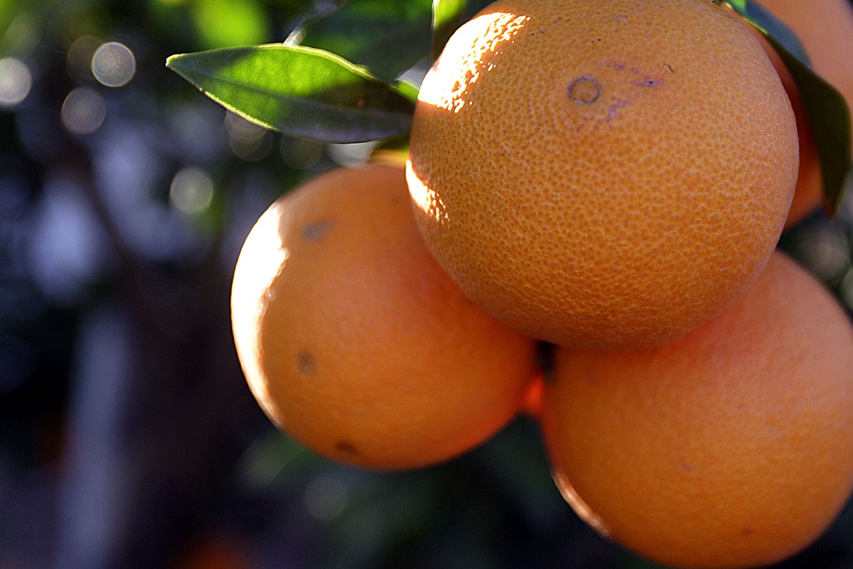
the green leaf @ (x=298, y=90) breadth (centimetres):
1.9
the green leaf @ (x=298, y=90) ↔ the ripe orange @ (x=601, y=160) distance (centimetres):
7.4
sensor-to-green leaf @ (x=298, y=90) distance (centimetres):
24.7
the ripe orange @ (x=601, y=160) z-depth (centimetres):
21.1
